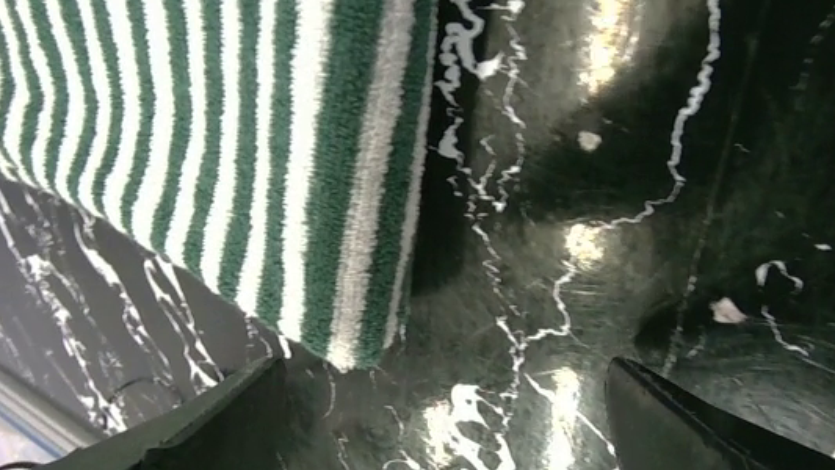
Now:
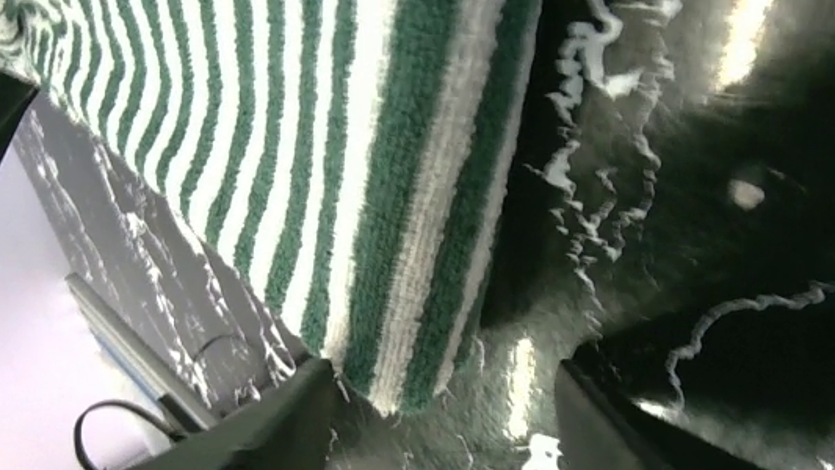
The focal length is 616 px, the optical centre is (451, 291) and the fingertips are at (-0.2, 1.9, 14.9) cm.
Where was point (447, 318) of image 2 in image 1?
[391, 268]
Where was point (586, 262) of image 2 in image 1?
[480, 218]
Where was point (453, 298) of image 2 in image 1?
[395, 249]
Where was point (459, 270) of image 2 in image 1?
[398, 221]
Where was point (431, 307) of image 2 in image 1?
[378, 258]
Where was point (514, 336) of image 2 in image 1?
[427, 299]
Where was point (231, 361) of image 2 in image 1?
[153, 391]
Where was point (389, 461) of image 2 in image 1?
[324, 453]
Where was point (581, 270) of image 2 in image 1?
[477, 225]
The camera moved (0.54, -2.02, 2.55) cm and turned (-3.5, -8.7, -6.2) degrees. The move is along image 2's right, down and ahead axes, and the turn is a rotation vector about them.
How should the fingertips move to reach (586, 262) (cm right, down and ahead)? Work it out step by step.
Same point in image 1: (480, 218)
Lens distortion: small
Corrected for the turn = (480, 218) rotated by (3.5, 8.7, 6.2) degrees = (586, 186)
Shift in y = 186 - 262 = -76 px
Pixels from centre = 186 - 291 = -105 px
Depth = (focal length * move down - pixels from centre * move ahead) / shift = (616 * (-2.02) - (-105) * 2.55) / (-76) = (-1244.32 - (-267.75)) / (-76) = -976.57 / (-76) = 12.8 cm
Right of the camera = (x - centre x) * depth / focal length = (586 - 451) * 12.8 / 616 = 2.8 cm
Down from the camera = (y - centre y) * depth / focal length = (262 - 291) * 12.8 / 616 = -0.6 cm
From the fingertips = (right, down, depth) - fingertips = (2.8, -0.6, 12.8) - (-0.2, 1.9, 14.9) = (3.0, -2.5, -2.1) cm
Is that point where the fingertips would close? no
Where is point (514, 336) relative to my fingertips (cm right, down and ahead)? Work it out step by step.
Same point in image 1: (427, 299)
Lens distortion: small
Corrected for the turn = (427, 299) rotated by (3.5, 8.7, 6.2) degrees = (522, 264)
Shift in y = 264 - 336 = -72 px
Pixels from centre = 264 - 291 = -27 px
Depth = (focal length * move down - pixels from centre * move ahead) / shift = (616 * (-2.02) - (-27) * 2.55) / (-72) = (-1244.32 - (-68.85)) / (-72) = -1175.47 / (-72) = 16.3 cm
Right of the camera = (x - centre x) * depth / focal length = (514 - 451) * 16.3 / 616 = 1.7 cm
Down from the camera = (y - centre y) * depth / focal length = (336 - 291) * 16.3 / 616 = 1.2 cm
From the fingertips = (right, down, depth) - fingertips = (1.7, 1.2, 16.3) - (-0.2, 1.9, 14.9) = (1.9, -0.7, 1.4) cm
Is that point where the fingertips would close? maybe
